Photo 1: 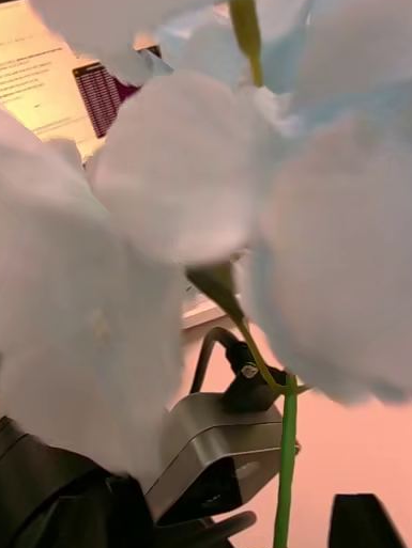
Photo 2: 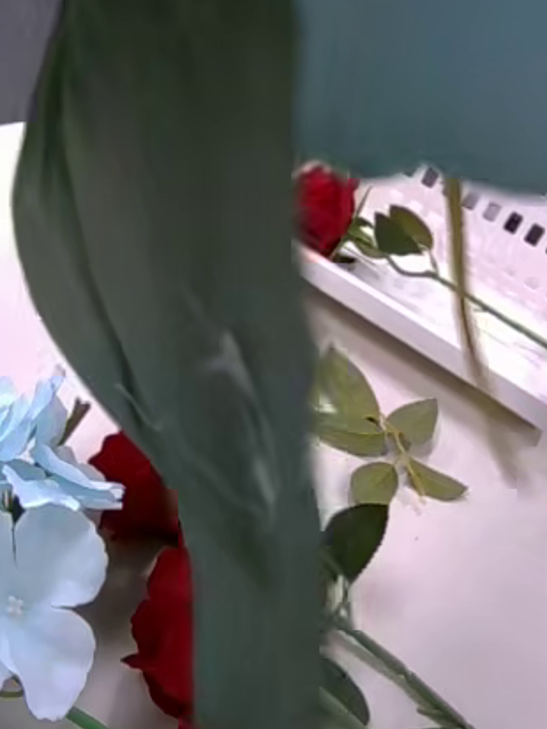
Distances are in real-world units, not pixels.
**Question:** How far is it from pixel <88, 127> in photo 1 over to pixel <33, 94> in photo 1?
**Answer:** That's roughly 0.8 feet.

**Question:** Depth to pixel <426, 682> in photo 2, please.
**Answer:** 1.1 feet or so.

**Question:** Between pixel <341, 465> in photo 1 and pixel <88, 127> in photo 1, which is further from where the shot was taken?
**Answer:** Pixel <88, 127> in photo 1 is more distant.

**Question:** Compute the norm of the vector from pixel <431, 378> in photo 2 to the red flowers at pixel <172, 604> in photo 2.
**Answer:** Just about 1.1 feet.

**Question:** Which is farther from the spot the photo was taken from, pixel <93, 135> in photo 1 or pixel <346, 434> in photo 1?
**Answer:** It's pixel <93, 135> in photo 1.

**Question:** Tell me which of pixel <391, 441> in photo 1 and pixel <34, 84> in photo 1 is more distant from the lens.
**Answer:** My answer is pixel <34, 84> in photo 1.

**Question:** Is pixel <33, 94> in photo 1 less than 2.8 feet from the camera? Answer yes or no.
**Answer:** no

